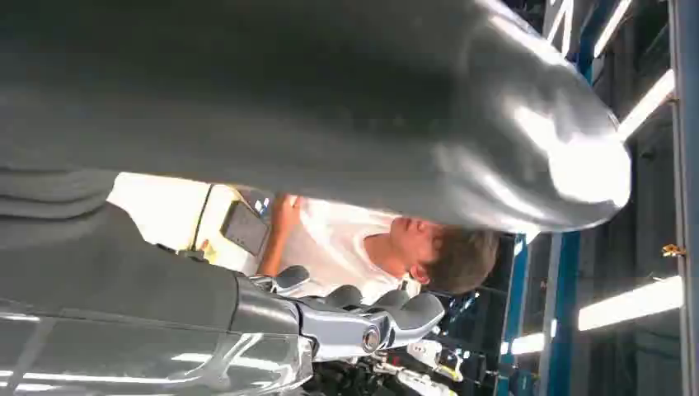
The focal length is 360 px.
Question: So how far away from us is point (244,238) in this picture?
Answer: 0.719m

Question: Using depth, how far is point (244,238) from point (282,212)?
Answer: 0.114m

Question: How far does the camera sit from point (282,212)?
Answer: 0.802m

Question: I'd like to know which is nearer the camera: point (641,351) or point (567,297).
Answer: point (641,351)

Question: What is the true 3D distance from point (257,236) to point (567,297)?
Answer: 3.971m

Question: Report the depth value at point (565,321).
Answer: 3.642m

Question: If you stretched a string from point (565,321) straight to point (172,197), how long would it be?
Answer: 4.164m

